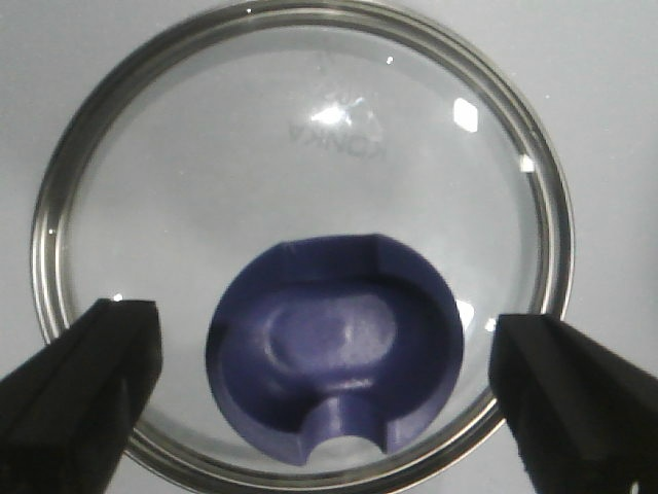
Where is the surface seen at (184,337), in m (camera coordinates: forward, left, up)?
(0.177, 0.051, -0.039)

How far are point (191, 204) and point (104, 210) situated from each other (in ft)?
0.091

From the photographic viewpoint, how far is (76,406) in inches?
2.91

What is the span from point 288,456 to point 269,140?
9.4cm

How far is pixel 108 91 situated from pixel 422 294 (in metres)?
0.112

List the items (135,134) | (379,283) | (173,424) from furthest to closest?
(173,424), (135,134), (379,283)

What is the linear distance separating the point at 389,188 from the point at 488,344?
0.237ft

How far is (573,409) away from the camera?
79 millimetres

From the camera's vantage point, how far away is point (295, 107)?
0.164 meters

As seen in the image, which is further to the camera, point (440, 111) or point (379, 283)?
point (440, 111)

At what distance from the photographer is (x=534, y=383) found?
8.7 centimetres

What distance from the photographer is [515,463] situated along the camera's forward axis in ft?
0.674

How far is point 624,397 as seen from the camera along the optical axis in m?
0.076

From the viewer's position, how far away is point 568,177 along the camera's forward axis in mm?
182

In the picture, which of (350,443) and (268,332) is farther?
(350,443)

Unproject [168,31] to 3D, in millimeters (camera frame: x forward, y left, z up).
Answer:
(155, 49, 59)

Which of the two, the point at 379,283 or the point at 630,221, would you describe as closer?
the point at 379,283

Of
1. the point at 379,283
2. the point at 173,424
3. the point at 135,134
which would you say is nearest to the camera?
the point at 379,283

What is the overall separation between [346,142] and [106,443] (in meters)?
0.116

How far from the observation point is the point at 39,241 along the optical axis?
0.163 m

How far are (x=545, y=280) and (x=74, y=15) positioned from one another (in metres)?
0.178

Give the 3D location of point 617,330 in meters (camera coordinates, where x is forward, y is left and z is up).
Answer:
(0.197, -0.112, -0.041)

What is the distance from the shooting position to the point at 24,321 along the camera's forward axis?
0.556 ft
